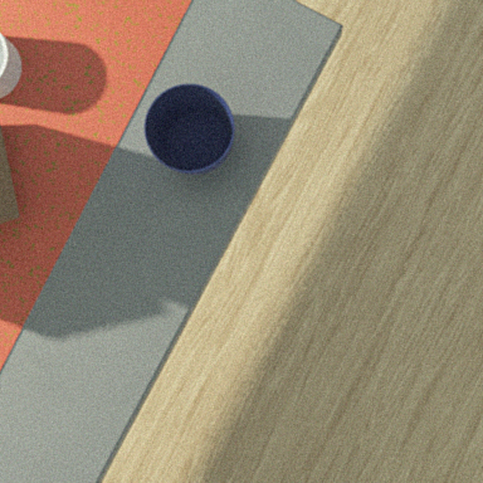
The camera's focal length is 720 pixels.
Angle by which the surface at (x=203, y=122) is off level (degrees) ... 0
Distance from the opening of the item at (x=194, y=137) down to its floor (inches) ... 2
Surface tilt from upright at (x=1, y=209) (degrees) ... 24
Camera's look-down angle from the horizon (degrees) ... 84
